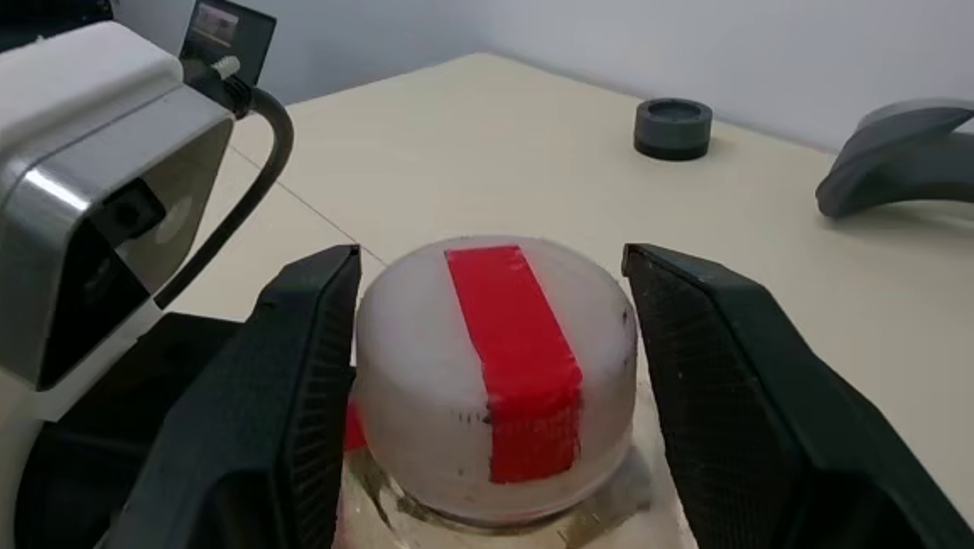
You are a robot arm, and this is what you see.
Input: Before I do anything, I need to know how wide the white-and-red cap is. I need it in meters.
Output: approx. 0.036 m
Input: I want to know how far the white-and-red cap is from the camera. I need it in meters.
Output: approx. 0.078 m
